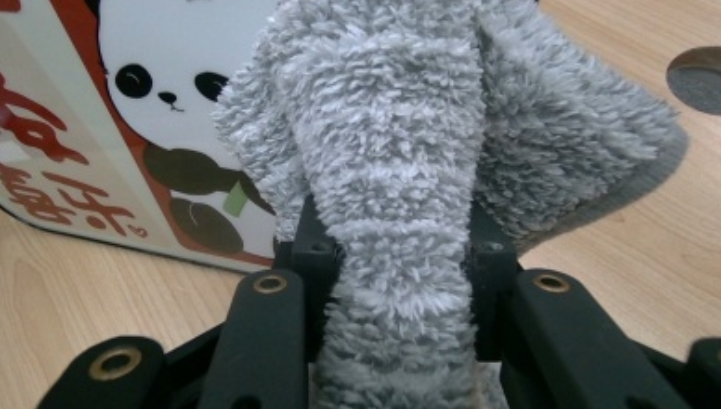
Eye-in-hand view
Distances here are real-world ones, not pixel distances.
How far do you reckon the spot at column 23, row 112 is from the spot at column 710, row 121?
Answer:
33.9 centimeters.
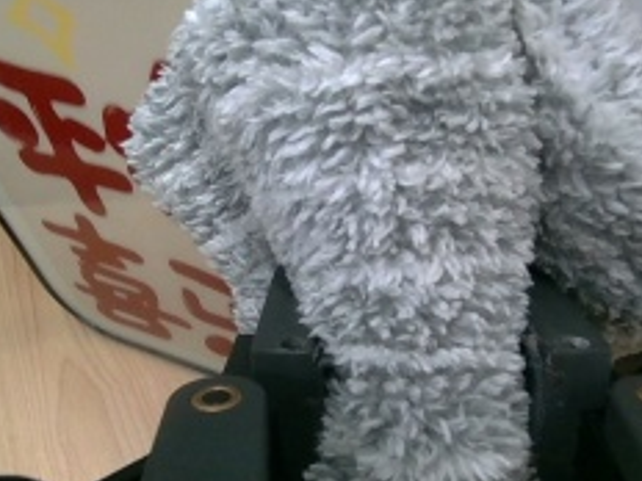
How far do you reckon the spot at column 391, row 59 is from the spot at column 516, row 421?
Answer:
4.9 centimeters.
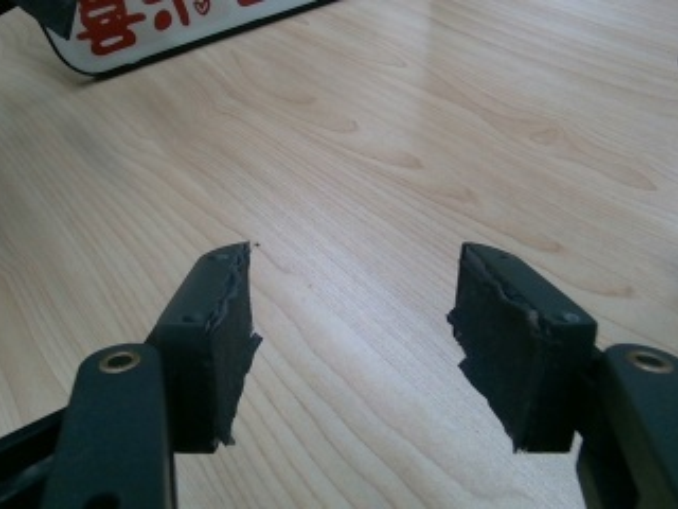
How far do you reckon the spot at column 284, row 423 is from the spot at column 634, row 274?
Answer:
16.2 centimeters.
